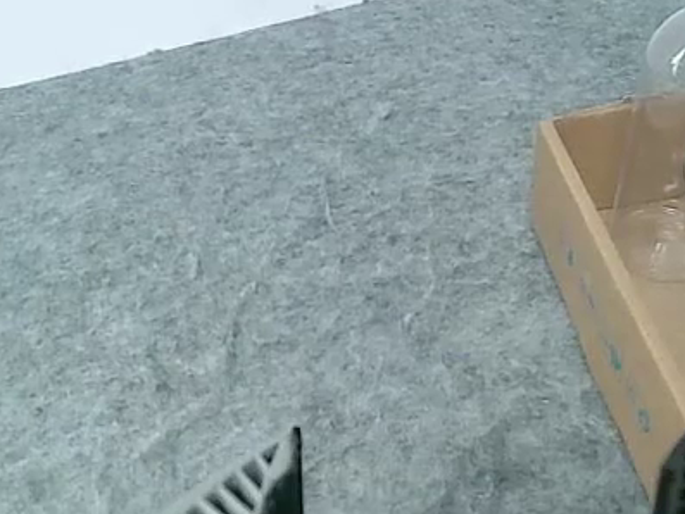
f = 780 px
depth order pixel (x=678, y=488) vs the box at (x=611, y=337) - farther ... box at (x=611, y=337)
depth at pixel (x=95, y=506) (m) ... 0.26
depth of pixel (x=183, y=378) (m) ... 0.30
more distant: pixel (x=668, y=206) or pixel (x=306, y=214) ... pixel (x=306, y=214)
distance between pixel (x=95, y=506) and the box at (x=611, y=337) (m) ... 0.18
